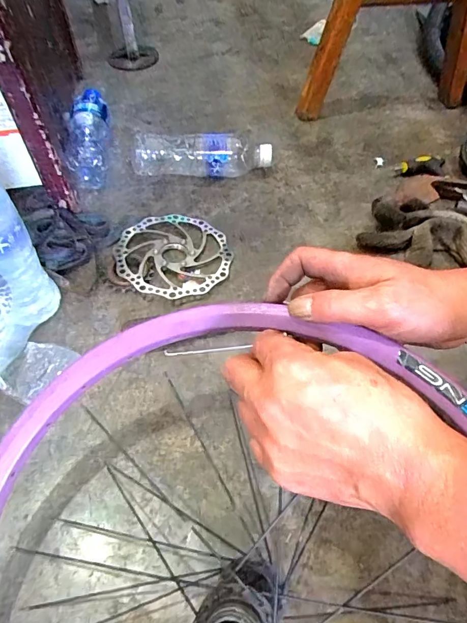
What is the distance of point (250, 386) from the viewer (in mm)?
250

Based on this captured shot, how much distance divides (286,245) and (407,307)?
32.4cm

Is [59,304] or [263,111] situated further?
[263,111]

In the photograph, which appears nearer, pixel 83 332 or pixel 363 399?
pixel 363 399

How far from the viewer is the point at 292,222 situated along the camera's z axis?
1.957 ft

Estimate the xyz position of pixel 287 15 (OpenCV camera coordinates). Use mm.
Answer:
(135, -743, 1025)

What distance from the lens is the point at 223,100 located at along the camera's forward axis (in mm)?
783

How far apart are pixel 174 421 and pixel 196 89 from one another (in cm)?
66.4

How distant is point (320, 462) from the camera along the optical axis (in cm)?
22.3

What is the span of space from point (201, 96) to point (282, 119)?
167 mm

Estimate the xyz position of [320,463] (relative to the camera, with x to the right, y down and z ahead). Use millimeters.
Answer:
(47, 83, 223)

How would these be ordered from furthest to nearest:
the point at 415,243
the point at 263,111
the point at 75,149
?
the point at 263,111
the point at 75,149
the point at 415,243

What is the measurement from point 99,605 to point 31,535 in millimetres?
84

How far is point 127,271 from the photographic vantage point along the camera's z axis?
0.518 meters

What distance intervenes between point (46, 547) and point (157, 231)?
385 millimetres

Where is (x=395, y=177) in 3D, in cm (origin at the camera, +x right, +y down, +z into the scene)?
(26.0, -21.5, 65.5)

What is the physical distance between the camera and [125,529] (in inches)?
14.47

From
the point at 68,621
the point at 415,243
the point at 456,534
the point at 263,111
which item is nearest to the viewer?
the point at 456,534

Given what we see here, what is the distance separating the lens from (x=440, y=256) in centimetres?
56.9

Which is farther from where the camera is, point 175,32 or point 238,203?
point 175,32

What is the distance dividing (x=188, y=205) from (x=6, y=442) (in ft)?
1.344

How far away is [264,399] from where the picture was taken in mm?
235

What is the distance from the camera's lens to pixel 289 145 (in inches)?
27.58
